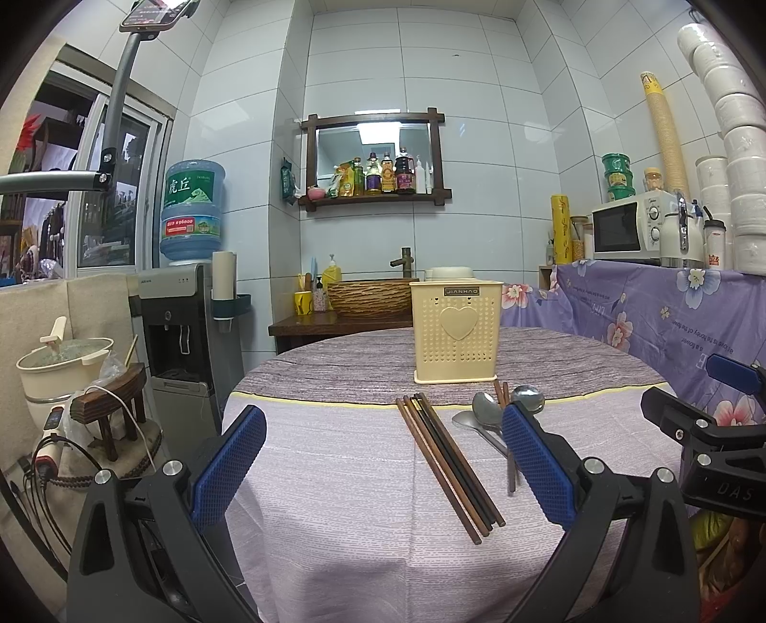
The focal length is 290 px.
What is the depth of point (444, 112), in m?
1.312
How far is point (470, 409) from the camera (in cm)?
35.2
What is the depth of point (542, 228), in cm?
140.4
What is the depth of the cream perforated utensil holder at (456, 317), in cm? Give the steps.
Real size: about 12.9 cm
Opposite edges: (414, 333), (498, 329)
Size in the image = sqrt((498 - 414)^2 + (333 - 329)^2) = 84 px
Depth = focal length * real size / size in the image = 290 * 12.9 / 84 = 44.5 cm
